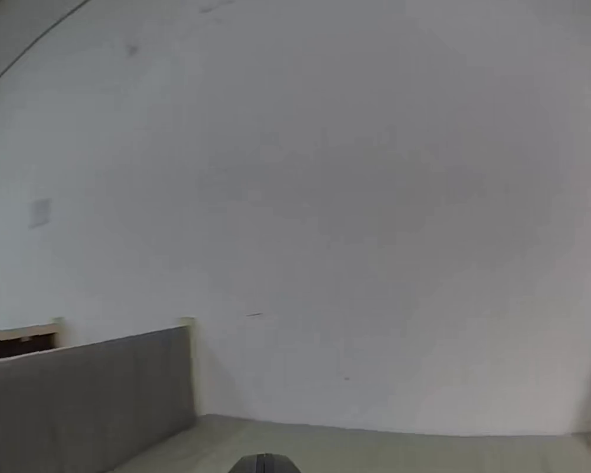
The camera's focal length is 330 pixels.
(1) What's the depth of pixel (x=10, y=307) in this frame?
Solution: 166.3 cm.
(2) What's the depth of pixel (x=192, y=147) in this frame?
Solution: 130.4 cm.
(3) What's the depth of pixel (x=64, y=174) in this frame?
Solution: 155.9 cm.
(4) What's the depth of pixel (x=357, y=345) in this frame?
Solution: 102.3 cm.
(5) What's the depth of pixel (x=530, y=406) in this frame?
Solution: 82.3 cm.
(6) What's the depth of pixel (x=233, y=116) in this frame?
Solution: 126.4 cm.
